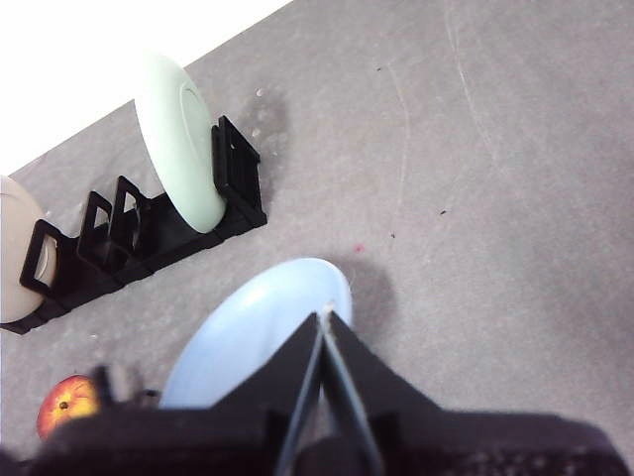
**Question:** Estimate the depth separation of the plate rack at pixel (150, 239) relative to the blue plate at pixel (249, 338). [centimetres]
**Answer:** by 18.6 cm

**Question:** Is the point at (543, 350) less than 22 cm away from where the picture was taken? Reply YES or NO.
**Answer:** NO.

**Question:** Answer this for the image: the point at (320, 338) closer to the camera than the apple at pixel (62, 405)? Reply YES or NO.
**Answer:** YES.

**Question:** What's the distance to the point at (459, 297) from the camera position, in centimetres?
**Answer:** The point at (459, 297) sits about 37.6 cm away.

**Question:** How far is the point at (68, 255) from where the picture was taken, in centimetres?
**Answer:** Close to 63.5 cm.

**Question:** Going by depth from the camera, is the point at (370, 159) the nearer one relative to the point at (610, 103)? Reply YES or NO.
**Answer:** NO.

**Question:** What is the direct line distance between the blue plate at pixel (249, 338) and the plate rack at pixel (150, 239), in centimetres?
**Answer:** Around 26.2 cm, point to point.

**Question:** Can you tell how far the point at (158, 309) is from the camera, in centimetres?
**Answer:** Estimated at 52.8 cm.

